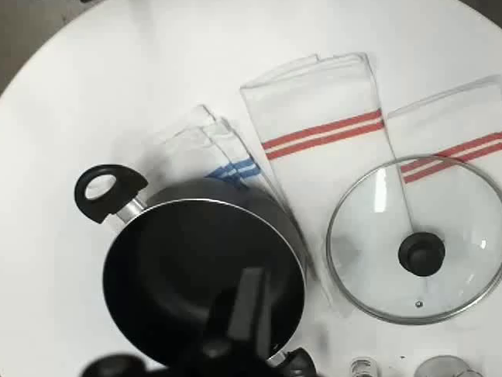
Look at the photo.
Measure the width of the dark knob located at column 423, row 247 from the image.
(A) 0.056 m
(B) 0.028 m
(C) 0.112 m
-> (A)
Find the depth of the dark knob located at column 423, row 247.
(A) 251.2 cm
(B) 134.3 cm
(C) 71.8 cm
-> (C)
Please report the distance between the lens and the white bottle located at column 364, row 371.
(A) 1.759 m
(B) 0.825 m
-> (B)
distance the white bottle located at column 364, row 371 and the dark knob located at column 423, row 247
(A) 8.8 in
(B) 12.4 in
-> (A)
